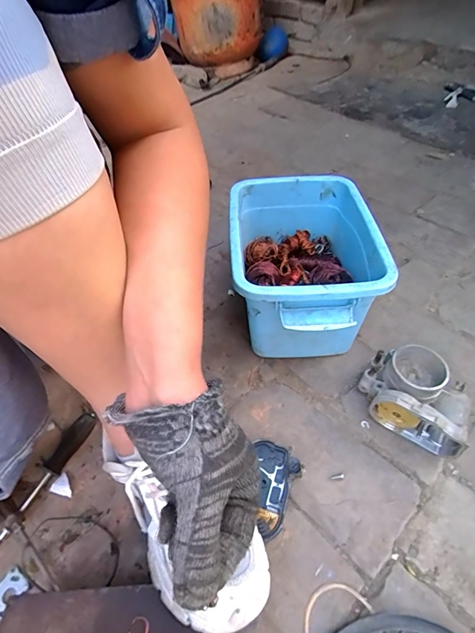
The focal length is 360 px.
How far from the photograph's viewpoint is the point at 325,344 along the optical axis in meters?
0.501

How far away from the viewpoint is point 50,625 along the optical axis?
0.307m

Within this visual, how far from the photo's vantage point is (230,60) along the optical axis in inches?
51.87

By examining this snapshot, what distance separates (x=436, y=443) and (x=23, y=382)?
45.5cm

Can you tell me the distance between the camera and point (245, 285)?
1.351ft

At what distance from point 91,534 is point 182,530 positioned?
0.281 metres

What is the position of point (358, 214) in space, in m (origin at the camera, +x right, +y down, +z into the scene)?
(0.175, -0.148, 0.514)

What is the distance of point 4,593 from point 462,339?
65.9 centimetres

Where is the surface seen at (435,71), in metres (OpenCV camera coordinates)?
(0.641, -0.797, 1.155)

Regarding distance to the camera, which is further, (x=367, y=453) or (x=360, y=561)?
(x=367, y=453)

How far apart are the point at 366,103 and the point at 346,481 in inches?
44.15

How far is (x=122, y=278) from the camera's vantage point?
0.243 metres

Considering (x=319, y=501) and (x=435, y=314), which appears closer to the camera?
(x=319, y=501)

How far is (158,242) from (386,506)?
37.4cm

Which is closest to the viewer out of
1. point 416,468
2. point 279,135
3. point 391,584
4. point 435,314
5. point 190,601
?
point 190,601

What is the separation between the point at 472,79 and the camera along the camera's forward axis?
0.993 m

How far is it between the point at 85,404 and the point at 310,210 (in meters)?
0.470

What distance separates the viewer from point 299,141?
1.009 m

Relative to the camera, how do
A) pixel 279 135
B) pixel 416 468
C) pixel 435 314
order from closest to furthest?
pixel 416 468 < pixel 435 314 < pixel 279 135

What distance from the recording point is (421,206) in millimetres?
726

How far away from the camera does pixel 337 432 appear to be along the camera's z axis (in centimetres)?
45.5

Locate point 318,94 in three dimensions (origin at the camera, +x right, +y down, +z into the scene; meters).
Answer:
(0.269, -0.740, 1.185)

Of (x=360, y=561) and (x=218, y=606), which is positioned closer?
(x=218, y=606)
